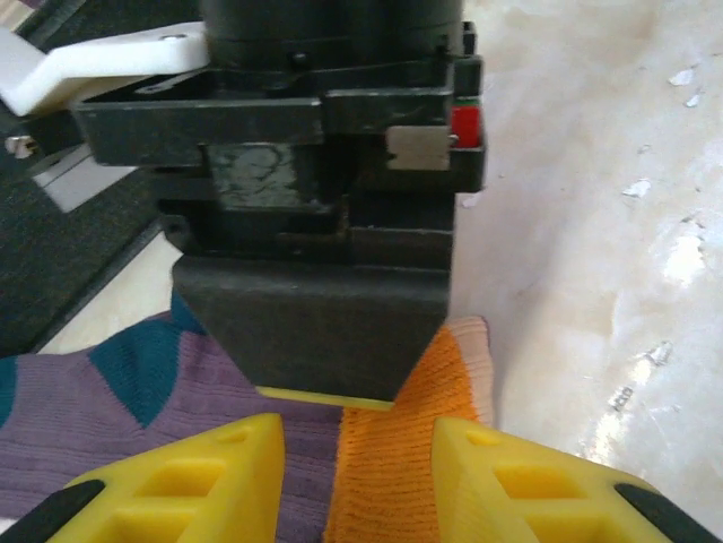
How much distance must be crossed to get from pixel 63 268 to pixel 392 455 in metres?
0.21

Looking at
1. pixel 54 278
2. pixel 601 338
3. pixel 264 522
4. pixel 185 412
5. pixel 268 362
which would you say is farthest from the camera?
pixel 54 278

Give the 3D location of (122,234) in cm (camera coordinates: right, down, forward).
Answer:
(-13.0, -2.3, 24.9)

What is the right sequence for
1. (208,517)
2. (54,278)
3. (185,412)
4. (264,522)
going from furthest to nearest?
(54,278) → (185,412) → (264,522) → (208,517)

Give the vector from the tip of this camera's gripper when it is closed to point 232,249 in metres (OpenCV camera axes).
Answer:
(-0.027, -0.040, 0.002)

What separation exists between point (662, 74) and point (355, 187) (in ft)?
0.47

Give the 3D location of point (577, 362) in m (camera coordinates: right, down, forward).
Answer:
(0.066, 0.026, 0.130)

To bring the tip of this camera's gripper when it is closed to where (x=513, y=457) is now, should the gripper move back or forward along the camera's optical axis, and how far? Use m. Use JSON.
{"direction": "back", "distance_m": 0.023}

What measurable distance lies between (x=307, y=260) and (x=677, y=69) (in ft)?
0.52

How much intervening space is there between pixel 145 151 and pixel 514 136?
147 mm

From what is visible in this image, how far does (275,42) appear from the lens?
80 millimetres

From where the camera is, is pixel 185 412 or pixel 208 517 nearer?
pixel 208 517

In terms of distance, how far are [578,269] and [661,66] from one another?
0.09m

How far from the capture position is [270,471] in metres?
0.08

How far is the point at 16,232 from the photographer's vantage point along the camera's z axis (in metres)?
0.22

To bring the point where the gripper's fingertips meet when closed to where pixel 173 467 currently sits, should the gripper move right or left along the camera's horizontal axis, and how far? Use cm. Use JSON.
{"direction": "left", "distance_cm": 3.0}

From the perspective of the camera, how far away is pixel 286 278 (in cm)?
9.0

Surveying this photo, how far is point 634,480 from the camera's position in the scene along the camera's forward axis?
6.5 centimetres

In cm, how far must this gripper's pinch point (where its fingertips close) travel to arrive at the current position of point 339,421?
5.5

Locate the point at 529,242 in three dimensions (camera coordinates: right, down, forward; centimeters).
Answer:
(6.1, -1.1, 15.3)

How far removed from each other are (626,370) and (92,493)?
0.422ft

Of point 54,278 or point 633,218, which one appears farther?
point 54,278

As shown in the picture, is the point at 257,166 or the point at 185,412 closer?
the point at 257,166

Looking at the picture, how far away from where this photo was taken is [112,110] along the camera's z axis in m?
0.07

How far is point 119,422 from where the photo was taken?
0.645 ft

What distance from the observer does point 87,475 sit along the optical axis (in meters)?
0.07

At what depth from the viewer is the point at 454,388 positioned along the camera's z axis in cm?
12.9
